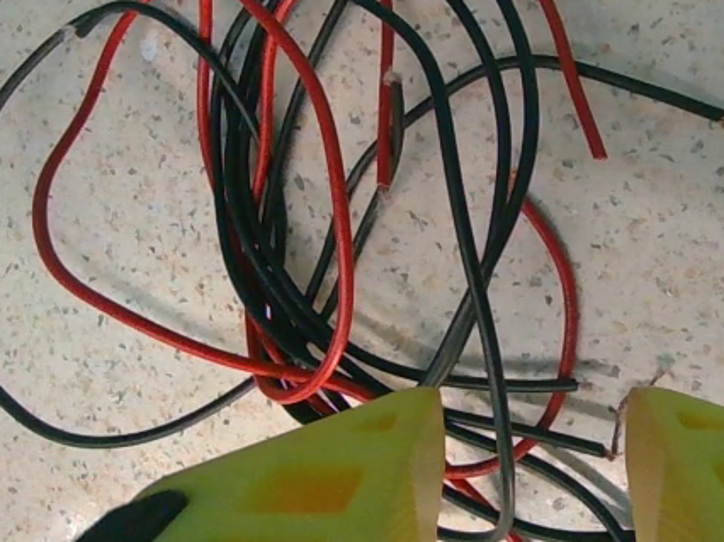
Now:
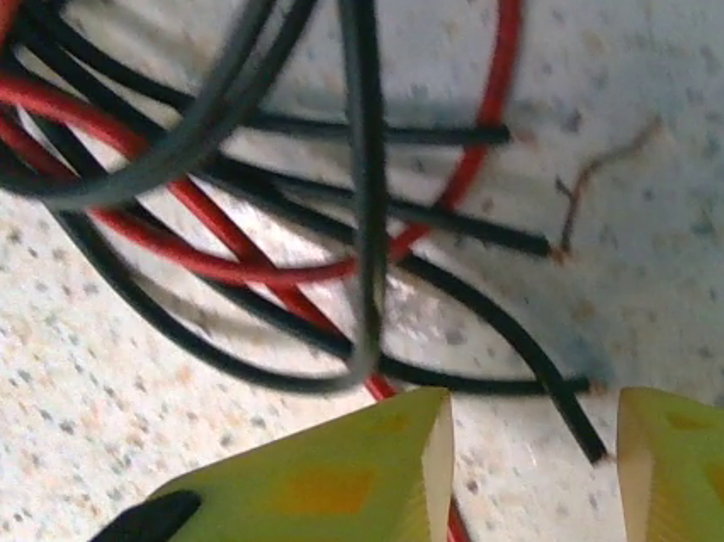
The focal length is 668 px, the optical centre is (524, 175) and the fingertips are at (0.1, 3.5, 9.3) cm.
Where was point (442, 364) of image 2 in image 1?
[552, 523]
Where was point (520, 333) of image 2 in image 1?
[595, 501]
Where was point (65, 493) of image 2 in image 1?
out of view
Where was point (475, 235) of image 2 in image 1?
[563, 443]
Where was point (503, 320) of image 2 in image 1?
[584, 493]
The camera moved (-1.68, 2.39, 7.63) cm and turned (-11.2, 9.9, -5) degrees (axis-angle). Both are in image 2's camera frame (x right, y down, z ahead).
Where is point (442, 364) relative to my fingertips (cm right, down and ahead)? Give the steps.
In image 1: (552, 523)
Lens distortion: small
Without the rotation = (552, 523) rotated by (11.2, -9.9, 5) degrees = (415, 369)
Disparity in x = 415 - 442 = -27 px
Pixels from centre = 415 - 524 = -109 px
Depth = (focal length × move right - pixels from centre × move ahead) / disparity = (668 × (-1.68) - (-109) × 7.63) / (-27) = (-1122.24 - (-831.67)) / (-27) = -290.57 / (-27) = 10.8 cm
Right of the camera = (x - centre x) × depth / focal length = (442 - 524) × 10.8 / 668 = -1.3 cm
Down from the camera = (y - centre y) × depth / focal length = (364 - 175) × 10.8 / 668 = 3.1 cm
From the fingertips = (right, down, depth) - fingertips = (-1.3, 3.1, 10.8) - (0.1, 3.5, 9.3) = (-1.4, -0.4, 1.5) cm
Between the fingers? maybe
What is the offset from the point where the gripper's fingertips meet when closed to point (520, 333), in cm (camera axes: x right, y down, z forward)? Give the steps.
In image 1: (595, 501)
Lens distortion: small
Without the rotation = (595, 501) rotated by (11.2, -9.9, 5) degrees = (457, 351)
Disparity in x = 457 - 520 = -63 px
Pixels from centre = 457 - 524 = -67 px
Depth = (focal length × move right - pixels from centre × move ahead) / disparity = (668 × (-1.68) - (-67) × 7.63) / (-63) = (-1122.24 - (-511.21)) / (-63) = -611.03 / (-63) = 9.7 cm
Right of the camera = (x - centre x) × depth / focal length = (520 - 524) × 9.7 / 668 = -0.1 cm
Down from the camera = (y - centre y) × depth / focal length = (333 - 175) × 9.7 / 668 = 2.3 cm
From the fingertips = (right, down, depth) - fingertips = (-0.1, 2.3, 9.7) - (0.1, 3.5, 9.3) = (-0.2, -1.2, 0.4) cm
Between the fingers? maybe
